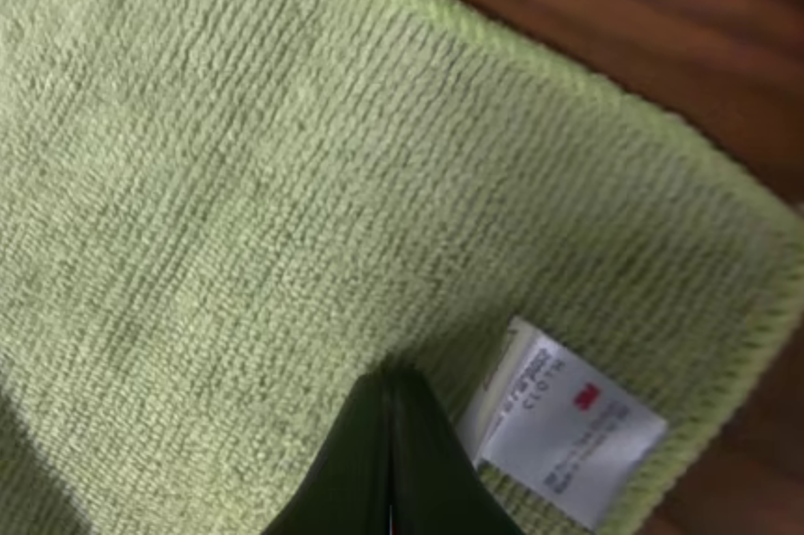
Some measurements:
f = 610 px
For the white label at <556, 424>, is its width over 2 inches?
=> no
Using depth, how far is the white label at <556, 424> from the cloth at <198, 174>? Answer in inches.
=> about 2.7 inches
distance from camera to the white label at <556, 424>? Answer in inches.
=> about 3.7 inches
